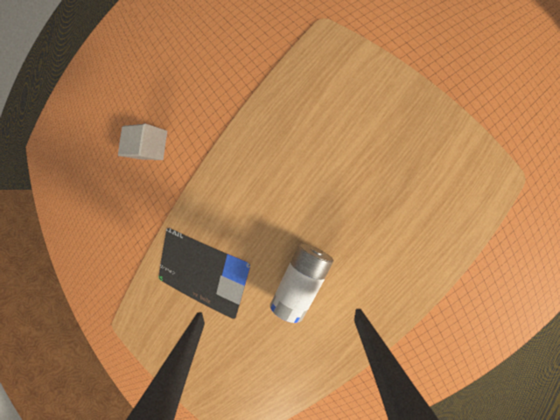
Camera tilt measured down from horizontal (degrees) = 74
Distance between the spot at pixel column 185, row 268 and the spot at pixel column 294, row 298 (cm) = 10.5
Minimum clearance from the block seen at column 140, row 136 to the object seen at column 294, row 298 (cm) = 14.4
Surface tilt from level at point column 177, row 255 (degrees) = 0
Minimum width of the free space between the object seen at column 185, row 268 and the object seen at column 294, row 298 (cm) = 2.8
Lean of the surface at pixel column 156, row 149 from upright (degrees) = 0
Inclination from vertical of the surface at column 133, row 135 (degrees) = 90
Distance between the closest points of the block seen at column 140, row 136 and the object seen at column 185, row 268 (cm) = 6.2
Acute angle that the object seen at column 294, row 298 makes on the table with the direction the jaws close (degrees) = 64
